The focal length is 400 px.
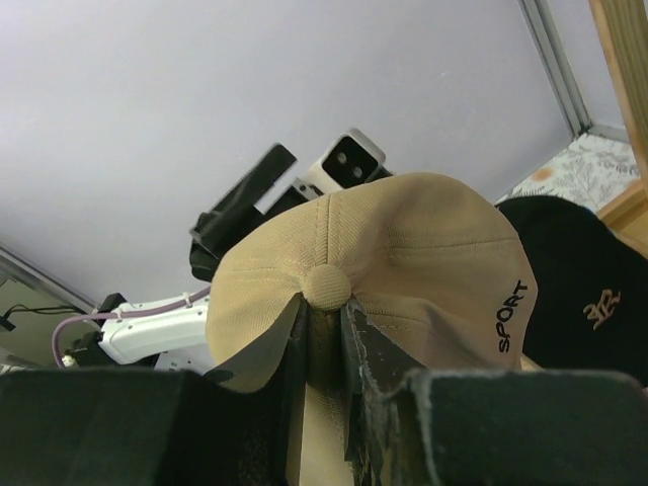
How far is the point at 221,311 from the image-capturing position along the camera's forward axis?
170mm

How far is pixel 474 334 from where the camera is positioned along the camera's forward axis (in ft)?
0.564

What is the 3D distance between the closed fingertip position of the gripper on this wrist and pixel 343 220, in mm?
30

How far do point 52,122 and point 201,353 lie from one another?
462 millimetres

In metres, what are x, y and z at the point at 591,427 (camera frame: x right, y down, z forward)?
(0.020, 0.014, 0.030)

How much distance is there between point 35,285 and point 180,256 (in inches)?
10.50

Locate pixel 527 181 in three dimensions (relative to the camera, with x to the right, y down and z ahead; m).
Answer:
(0.413, -0.136, 0.815)

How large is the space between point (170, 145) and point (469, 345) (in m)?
0.674

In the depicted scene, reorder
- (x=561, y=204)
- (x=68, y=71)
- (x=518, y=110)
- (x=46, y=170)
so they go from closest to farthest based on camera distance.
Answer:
(x=561, y=204)
(x=68, y=71)
(x=46, y=170)
(x=518, y=110)

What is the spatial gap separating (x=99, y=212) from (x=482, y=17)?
0.787 meters

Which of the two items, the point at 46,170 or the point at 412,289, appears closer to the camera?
the point at 412,289

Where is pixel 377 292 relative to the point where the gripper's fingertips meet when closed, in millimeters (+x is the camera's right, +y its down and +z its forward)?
(21, -1, 10)

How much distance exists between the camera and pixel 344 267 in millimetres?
148

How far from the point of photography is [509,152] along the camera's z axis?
84.8cm

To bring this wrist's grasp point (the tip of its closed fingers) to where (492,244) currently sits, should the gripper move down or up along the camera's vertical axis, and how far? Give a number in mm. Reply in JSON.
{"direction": "up", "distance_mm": 20}

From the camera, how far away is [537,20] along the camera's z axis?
716mm

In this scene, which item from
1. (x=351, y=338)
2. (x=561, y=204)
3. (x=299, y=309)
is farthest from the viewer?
(x=561, y=204)

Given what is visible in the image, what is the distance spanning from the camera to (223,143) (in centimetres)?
72.1

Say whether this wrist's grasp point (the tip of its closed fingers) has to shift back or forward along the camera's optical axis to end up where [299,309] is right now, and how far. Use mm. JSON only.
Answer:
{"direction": "back", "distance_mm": 30}

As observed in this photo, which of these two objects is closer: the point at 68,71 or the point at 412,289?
the point at 412,289

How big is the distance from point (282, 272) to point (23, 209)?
76.7cm

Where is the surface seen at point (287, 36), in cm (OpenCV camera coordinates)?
(-6.8, -35.4, 66.2)

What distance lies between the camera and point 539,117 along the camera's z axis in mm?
825

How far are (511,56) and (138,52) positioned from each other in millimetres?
671

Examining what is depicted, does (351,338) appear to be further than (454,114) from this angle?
No

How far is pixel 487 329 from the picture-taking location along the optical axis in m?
0.179

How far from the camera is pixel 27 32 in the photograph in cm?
59.4
